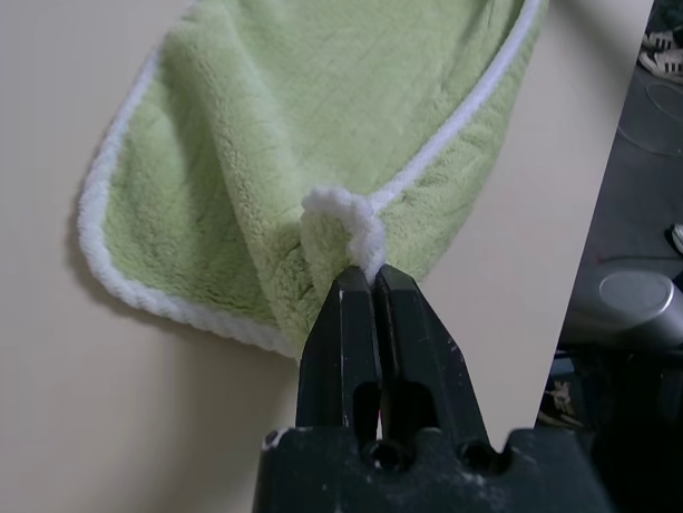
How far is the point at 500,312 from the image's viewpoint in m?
0.220

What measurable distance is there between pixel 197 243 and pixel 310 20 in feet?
0.518

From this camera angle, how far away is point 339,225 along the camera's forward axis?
130 millimetres

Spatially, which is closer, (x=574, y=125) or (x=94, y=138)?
(x=94, y=138)

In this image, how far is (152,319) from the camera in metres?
0.176

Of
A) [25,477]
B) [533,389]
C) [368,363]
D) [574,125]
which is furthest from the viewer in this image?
[574,125]

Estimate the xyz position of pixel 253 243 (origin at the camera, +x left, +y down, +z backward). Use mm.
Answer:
(31, -5, -155)

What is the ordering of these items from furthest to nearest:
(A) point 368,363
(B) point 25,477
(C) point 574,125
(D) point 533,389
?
(C) point 574,125 → (D) point 533,389 → (B) point 25,477 → (A) point 368,363

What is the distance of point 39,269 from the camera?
17.5 centimetres

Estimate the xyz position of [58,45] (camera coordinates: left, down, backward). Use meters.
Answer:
(0.149, -0.111, -0.230)

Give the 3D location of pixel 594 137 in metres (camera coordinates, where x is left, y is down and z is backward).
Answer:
(-0.178, -0.083, -0.308)

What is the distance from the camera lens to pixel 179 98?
21.2cm

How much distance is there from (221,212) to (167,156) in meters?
0.037

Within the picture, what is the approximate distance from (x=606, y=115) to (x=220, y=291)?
309 millimetres

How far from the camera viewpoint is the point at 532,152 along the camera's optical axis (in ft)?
0.929

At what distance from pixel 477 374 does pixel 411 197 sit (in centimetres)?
8.7

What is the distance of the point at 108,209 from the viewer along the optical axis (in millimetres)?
186

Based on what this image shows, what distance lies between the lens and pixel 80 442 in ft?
0.496

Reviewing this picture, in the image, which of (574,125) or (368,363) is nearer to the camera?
(368,363)

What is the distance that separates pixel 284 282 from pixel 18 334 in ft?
0.345

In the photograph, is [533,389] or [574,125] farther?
[574,125]

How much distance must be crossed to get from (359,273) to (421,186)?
0.272 feet

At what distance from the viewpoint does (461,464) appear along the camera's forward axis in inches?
2.42
